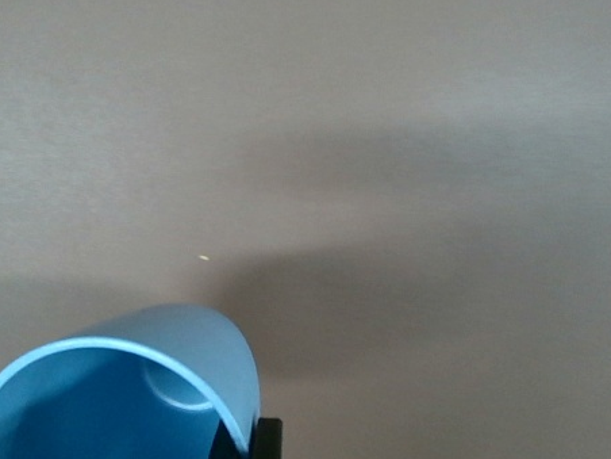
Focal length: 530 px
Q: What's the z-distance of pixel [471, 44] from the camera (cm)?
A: The camera is 29.2cm from pixel [471, 44].
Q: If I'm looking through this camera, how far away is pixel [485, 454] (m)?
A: Depth: 0.324m.
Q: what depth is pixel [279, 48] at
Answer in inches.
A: Its depth is about 10.9in.
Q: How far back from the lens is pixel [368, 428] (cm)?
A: 31.1cm.
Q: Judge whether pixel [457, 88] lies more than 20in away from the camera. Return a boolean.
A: false
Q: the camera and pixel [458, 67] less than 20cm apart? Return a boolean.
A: false
